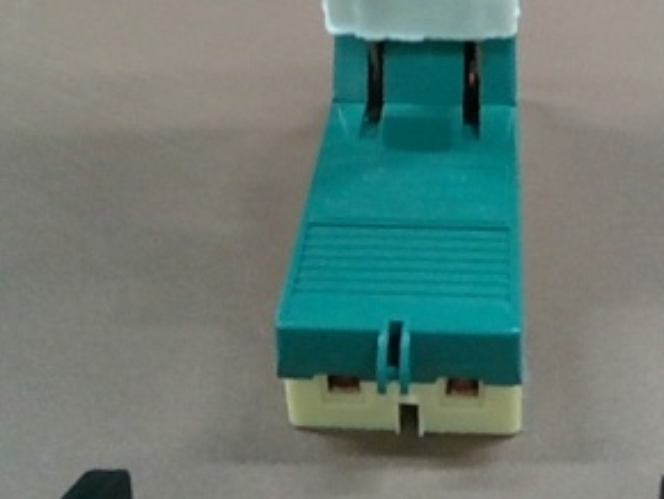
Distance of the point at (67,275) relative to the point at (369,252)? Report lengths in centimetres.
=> 8.4
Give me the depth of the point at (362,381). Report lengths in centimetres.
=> 16.4
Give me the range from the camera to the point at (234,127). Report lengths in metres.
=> 0.258
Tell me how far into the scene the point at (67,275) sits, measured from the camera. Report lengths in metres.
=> 0.217
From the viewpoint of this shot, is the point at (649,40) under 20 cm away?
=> nope
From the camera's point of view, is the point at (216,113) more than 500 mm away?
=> nope
